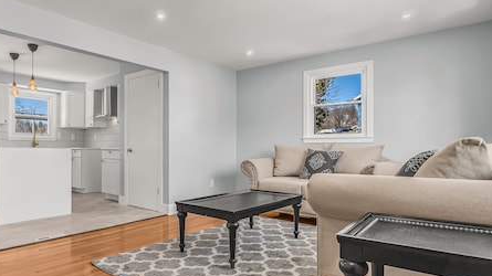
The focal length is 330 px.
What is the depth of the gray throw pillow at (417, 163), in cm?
222.3
